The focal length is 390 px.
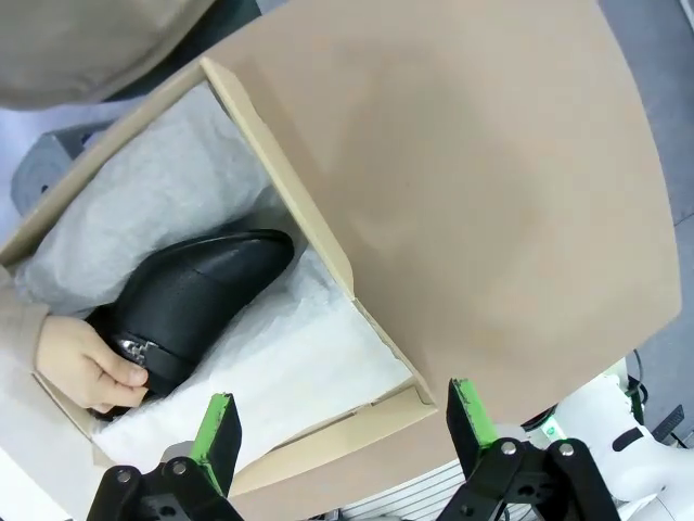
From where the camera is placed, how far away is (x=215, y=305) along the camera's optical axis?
12.87 inches

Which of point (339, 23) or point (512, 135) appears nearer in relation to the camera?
point (339, 23)

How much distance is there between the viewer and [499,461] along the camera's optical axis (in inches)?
3.52

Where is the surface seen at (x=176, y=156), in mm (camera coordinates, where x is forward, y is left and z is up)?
(288, 137, 90)

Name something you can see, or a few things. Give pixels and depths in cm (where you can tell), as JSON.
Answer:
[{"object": "box wall", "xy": [294, 185]}, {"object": "buckle", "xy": [136, 350], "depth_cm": 31.9}, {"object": "shoe", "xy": [207, 284], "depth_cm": 31.7}]

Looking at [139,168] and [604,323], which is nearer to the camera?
[139,168]

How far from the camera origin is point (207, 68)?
242 mm

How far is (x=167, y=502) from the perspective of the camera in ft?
0.256

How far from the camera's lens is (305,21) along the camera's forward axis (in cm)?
33.3

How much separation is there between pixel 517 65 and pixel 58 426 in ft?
2.519

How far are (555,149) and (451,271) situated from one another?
18.3cm

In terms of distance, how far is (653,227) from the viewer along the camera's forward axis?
412 millimetres

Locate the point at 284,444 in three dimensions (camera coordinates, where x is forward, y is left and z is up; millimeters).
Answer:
(491, 84, -235)

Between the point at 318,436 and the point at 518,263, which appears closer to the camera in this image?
the point at 518,263

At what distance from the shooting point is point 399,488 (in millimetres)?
707

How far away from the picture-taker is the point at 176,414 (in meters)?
0.330

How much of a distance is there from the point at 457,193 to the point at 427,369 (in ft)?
0.686

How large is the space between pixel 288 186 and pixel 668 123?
1.761m
